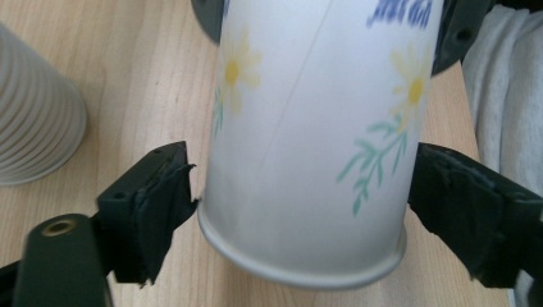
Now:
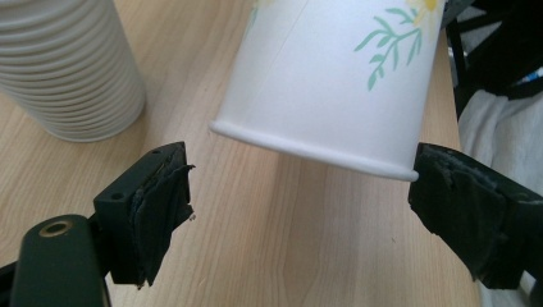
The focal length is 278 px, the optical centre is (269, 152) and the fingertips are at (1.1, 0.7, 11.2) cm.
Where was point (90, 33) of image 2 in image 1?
out of view
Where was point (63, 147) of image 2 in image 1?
[4, 194]
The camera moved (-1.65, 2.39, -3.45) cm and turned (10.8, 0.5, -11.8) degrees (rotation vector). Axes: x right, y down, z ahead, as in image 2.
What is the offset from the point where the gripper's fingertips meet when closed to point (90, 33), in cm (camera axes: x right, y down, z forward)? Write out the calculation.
Same point in image 1: out of view, so can't triangulate
Depth by eye ≈ 12.8 cm
Right of the camera ≈ -8.4 cm
Down from the camera ≈ -5.6 cm
Offset = (right, down, depth) - fingertips = (-8.4, -5.6, 12.8) - (1.1, 0.7, 11.2) = (-9.5, -6.3, 1.6) cm
Between the fingers? no
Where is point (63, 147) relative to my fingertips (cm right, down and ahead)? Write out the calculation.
Same point in image 1: (4, 194)
Lens distortion: small
With the camera's turn undone = (4, 194) rotated by (-10.8, -0.5, 11.8) degrees = (-17, 191)
Disparity in x = -17 - 63 = -80 px
Pixels from centre = -17 - 269 = -286 px
Depth = (focal length * move right - pixels from centre * move ahead) / disparity = (278 * (-1.65) - (-286) * (-3.45)) / (-80) = (-458.7 - 986.7) / (-80) = -1445.4 / (-80) = 18.1 cm
Right of the camera ≈ -13.6 cm
Down from the camera ≈ -0.3 cm
Offset = (right, down, depth) - fingertips = (-13.6, -0.3, 18.1) - (1.1, 0.7, 11.2) = (-14.7, -1.0, 6.9) cm
Between the fingers? no
